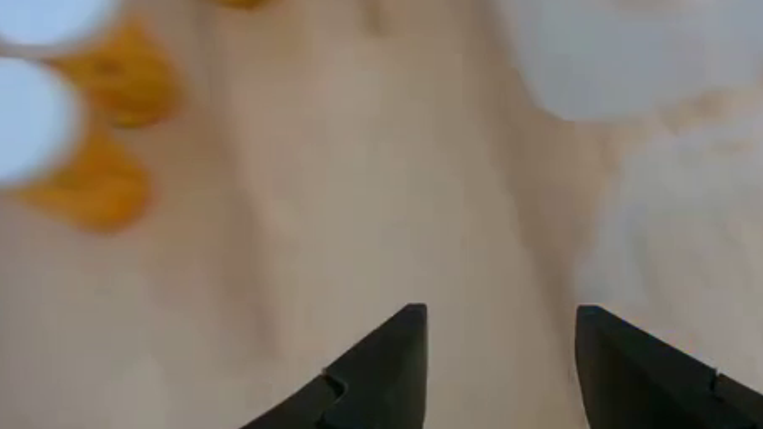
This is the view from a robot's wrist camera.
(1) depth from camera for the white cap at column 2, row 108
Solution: 6.9 inches
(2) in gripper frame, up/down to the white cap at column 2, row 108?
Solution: Up by 1.2 inches
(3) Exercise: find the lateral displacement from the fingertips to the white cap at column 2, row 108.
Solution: Left by 6.2 inches
